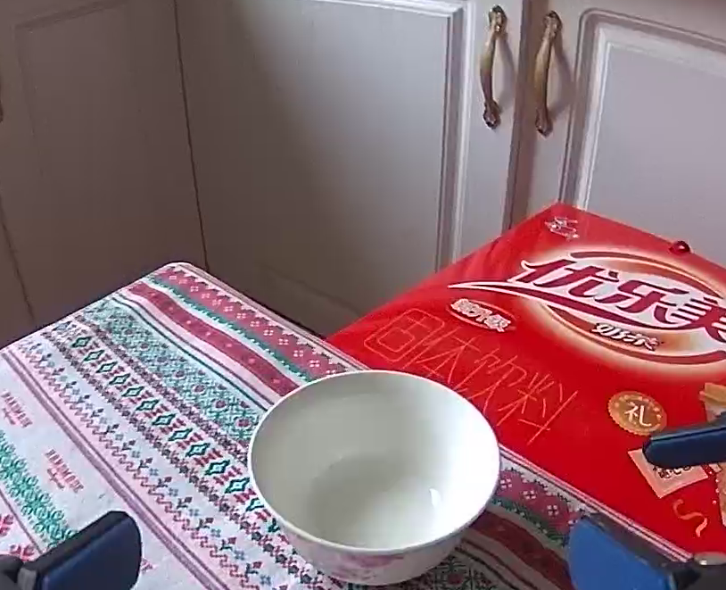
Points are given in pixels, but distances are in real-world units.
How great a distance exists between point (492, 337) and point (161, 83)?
84.9cm

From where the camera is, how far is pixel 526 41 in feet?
2.22

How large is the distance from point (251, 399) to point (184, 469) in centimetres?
6.3

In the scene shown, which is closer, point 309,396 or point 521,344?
point 309,396

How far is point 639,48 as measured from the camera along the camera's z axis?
2.006ft

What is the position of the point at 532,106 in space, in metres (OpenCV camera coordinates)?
(0.191, -0.216, 0.718)

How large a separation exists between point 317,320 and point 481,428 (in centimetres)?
88.2

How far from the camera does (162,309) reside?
0.47 metres

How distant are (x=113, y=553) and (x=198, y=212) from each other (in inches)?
46.25

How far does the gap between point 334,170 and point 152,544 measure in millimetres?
732

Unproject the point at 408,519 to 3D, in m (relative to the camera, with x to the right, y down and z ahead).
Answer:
(0.023, 0.111, 0.317)

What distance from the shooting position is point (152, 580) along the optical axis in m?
0.28

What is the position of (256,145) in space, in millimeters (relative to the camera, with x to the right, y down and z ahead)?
(-172, -246, 1060)

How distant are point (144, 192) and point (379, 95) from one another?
0.50m

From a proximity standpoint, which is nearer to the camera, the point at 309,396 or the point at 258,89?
the point at 309,396

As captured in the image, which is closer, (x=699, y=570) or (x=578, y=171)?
(x=699, y=570)

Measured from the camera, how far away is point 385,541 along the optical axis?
30.5 cm

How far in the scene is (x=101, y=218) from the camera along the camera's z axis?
107.4 cm

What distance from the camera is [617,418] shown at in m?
0.39

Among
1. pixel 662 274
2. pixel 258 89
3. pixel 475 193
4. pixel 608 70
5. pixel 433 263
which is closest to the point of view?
pixel 662 274

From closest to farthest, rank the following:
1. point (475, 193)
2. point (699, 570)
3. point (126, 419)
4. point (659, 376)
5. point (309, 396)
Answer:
1. point (699, 570)
2. point (309, 396)
3. point (126, 419)
4. point (659, 376)
5. point (475, 193)

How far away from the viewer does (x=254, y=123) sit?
3.402ft

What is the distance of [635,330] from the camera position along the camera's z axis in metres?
0.47
